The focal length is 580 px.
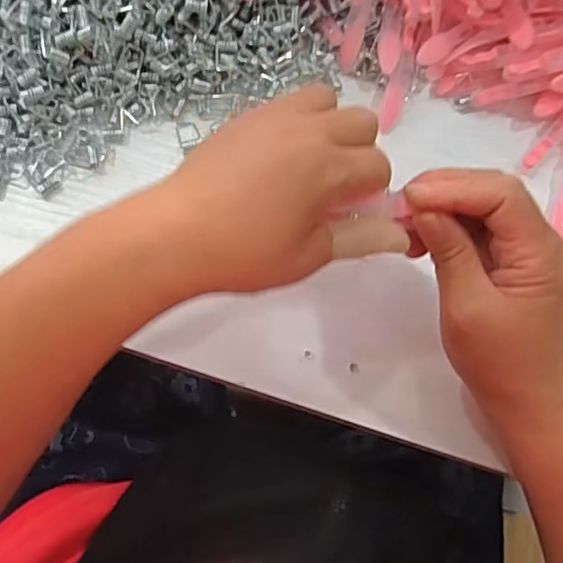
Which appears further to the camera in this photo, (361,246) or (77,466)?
(77,466)

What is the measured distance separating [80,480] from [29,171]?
0.231m

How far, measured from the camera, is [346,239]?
0.887 ft

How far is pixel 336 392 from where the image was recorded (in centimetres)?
33.6

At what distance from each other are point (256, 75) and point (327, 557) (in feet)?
0.959

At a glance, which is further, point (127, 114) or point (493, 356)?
point (127, 114)

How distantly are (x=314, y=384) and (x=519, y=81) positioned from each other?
23.4 cm

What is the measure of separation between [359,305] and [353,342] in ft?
0.073

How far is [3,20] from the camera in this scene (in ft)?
1.086

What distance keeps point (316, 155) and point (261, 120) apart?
0.030 meters

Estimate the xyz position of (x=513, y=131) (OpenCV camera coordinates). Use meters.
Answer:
(0.154, -0.101, 0.394)

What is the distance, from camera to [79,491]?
423 mm

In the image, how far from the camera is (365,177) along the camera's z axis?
256mm

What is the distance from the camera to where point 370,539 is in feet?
1.116

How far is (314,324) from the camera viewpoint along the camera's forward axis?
345 mm

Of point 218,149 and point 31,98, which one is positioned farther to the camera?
point 31,98

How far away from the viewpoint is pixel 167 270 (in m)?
0.237

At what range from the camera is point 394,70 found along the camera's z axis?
1.238 feet

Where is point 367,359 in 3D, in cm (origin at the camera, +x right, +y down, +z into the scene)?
(4.9, 4.4, 34.4)

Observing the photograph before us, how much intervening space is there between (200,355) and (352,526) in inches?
4.90

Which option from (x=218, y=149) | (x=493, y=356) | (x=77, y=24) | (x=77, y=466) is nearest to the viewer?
(x=218, y=149)

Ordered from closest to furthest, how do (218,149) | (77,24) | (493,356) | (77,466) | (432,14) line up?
(218,149), (493,356), (77,24), (432,14), (77,466)

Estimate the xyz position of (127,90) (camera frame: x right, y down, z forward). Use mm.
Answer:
(-99, -123, 358)
